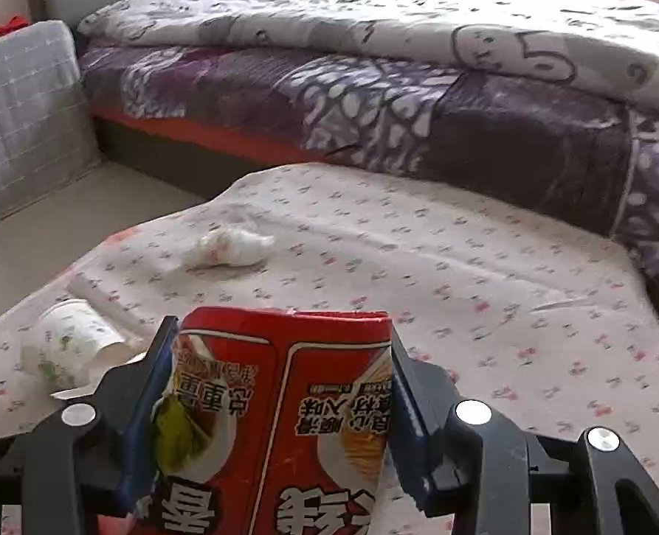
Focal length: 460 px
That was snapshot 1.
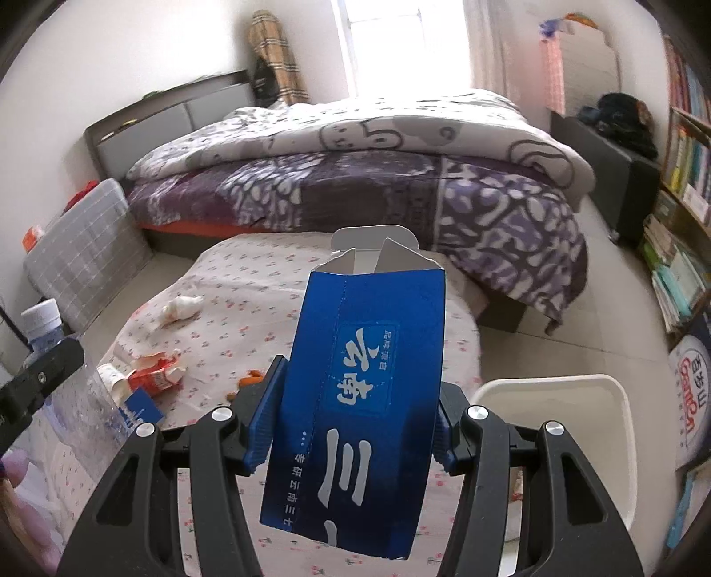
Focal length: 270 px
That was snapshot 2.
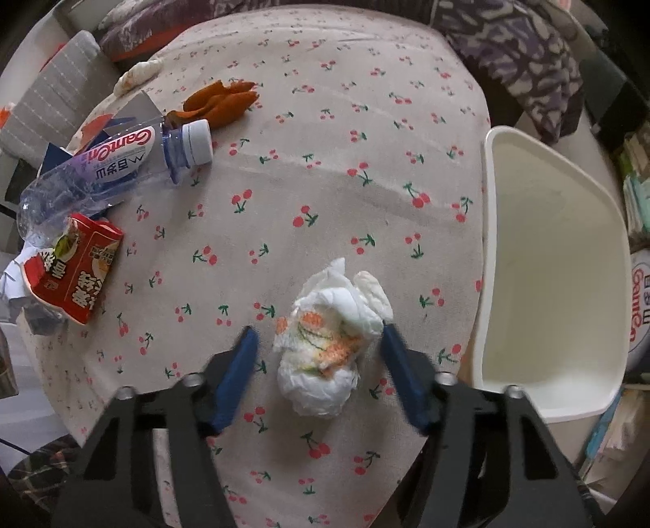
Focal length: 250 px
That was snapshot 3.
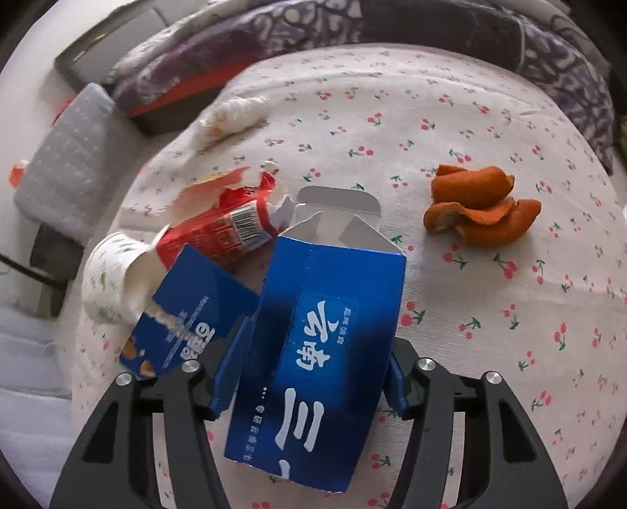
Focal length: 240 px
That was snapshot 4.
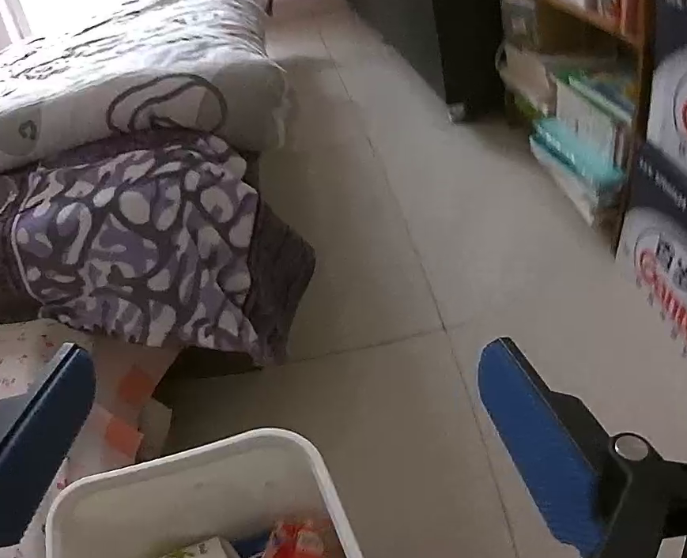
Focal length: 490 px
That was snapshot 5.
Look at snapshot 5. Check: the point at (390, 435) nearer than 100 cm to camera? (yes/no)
yes
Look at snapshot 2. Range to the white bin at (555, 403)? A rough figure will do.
25 cm
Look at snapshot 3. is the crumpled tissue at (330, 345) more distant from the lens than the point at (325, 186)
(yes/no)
no
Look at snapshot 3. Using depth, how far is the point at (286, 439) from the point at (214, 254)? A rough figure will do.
11 cm
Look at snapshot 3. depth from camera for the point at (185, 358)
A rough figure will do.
13 cm
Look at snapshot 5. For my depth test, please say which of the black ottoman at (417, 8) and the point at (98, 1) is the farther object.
the point at (98, 1)
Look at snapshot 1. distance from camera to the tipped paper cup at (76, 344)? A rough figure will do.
31 cm
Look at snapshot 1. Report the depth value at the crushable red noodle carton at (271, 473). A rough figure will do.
8 cm
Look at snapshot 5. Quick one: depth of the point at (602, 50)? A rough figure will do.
82 cm
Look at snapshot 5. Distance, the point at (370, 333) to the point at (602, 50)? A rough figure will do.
74 cm
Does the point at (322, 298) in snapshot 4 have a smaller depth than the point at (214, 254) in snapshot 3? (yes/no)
yes
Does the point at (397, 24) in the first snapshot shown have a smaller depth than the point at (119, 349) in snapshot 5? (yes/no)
no
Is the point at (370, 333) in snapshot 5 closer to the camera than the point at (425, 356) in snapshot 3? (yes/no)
no
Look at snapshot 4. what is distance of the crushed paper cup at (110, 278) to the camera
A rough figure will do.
12 cm
